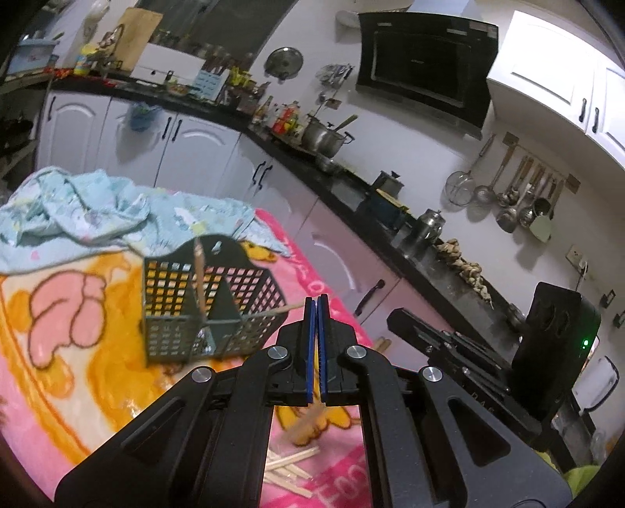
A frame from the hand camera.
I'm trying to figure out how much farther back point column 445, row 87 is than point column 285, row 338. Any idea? Approx. 0.740 m.
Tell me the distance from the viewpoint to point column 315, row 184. Approx. 0.790 m.
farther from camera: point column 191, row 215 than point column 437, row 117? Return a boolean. False
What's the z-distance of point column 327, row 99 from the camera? Approx. 1.575 m.
